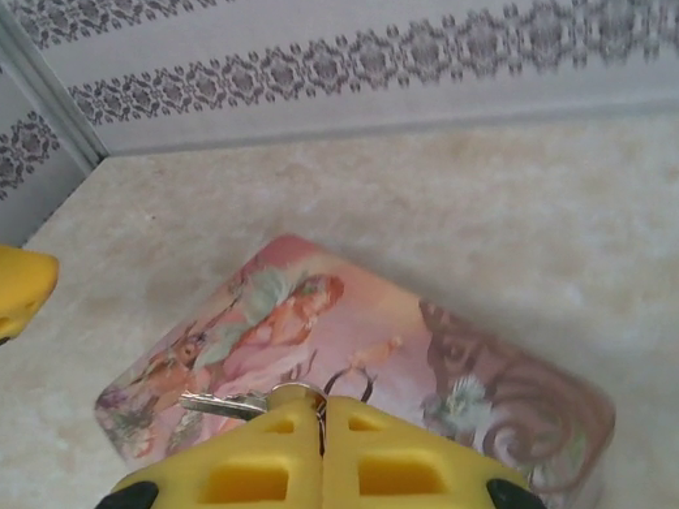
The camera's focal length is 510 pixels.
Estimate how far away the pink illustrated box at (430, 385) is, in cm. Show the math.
Physical size ≈ 26.3 cm
Edges: (157, 343), (612, 413)
Apparent size = √((612 - 157)² + (413 - 343)²) = 460 px
Depth = focal length × physical size / apparent size = 510 × 26.3 / 460 = 29.2 cm
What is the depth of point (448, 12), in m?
0.51
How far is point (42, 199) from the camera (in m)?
0.79
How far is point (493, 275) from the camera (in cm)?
40.0
